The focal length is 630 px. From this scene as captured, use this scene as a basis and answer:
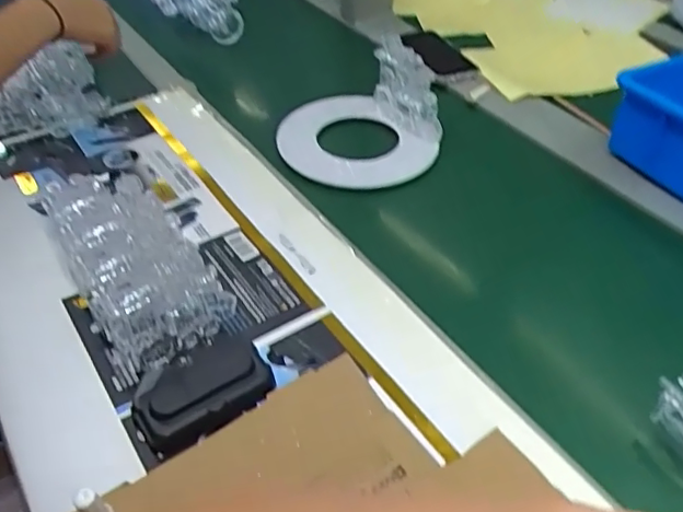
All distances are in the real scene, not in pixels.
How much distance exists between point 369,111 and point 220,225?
28.3 cm

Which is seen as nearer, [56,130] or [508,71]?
[56,130]

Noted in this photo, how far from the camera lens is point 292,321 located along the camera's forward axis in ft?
1.850

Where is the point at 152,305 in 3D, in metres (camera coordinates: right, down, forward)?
(-0.146, 0.039, 0.488)

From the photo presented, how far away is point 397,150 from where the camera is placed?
777mm

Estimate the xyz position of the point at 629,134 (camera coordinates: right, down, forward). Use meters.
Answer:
(0.330, -0.140, 0.722)

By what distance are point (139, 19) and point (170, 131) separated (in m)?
0.379

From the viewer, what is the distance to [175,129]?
810mm

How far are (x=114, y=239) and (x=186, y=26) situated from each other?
631 millimetres

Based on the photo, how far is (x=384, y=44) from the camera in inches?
30.63

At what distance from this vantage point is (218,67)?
3.556ft

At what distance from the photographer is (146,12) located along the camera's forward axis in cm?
104.4

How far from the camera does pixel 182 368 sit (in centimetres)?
52.3

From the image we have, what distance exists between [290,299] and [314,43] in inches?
25.64

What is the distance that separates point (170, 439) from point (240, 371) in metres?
0.072

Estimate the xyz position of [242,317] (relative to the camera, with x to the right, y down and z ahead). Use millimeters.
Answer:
(-89, 56, 569)

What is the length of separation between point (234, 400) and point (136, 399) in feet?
0.247

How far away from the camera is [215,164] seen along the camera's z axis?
0.766 m

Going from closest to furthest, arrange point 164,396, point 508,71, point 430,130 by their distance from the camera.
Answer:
point 164,396
point 430,130
point 508,71

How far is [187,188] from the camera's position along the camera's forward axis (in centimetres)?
70.8

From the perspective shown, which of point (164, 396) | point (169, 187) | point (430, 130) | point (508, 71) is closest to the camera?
point (164, 396)

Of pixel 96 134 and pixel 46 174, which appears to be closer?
pixel 46 174
